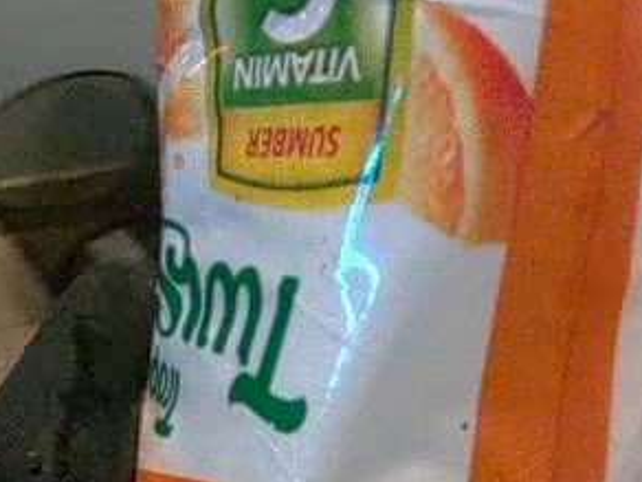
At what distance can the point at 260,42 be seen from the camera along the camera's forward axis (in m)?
0.064

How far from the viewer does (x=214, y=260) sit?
0.065 meters

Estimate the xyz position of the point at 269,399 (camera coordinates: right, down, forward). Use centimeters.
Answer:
(-0.4, 1.1, 6.1)

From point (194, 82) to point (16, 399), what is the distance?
0.094ft

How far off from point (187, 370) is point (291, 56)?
0.079 feet

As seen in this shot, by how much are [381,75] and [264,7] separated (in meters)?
0.011

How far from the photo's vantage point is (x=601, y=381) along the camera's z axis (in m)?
0.060

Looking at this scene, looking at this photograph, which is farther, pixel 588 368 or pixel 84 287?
pixel 84 287

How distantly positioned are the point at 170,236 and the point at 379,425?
0.022 meters

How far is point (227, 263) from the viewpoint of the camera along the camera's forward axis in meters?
0.064

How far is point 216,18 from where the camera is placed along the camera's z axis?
6.6cm

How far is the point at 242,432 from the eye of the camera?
62 mm

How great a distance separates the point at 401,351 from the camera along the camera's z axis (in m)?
0.059

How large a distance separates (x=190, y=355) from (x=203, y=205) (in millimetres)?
11

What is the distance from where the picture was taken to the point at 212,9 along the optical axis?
67mm

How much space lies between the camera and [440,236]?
0.059 meters

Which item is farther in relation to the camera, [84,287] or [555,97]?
[84,287]

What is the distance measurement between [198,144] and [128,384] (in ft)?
0.070

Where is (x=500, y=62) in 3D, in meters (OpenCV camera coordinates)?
(0.011, -0.011, 0.058)

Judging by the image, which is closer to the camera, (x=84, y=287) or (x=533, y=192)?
(x=533, y=192)

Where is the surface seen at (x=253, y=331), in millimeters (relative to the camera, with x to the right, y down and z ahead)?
(-5, 6, 62)
